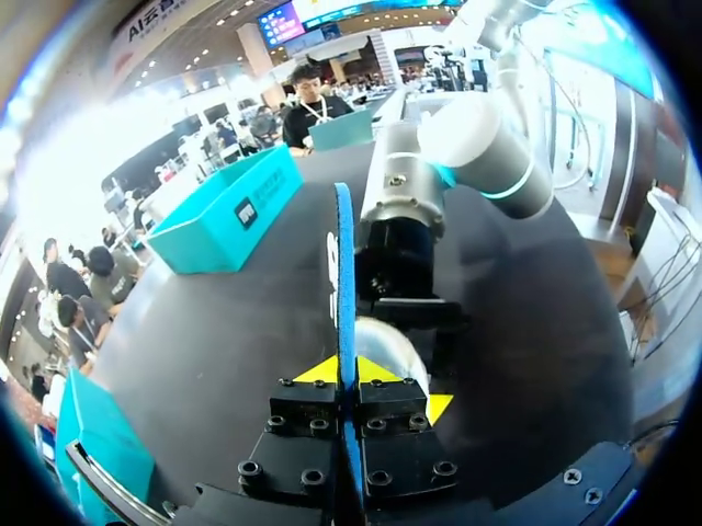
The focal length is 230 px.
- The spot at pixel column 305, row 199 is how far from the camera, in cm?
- 56.6 centimeters
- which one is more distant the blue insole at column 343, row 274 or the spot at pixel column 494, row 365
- The spot at pixel column 494, row 365
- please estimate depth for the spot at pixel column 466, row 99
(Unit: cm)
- 17.5 centimeters
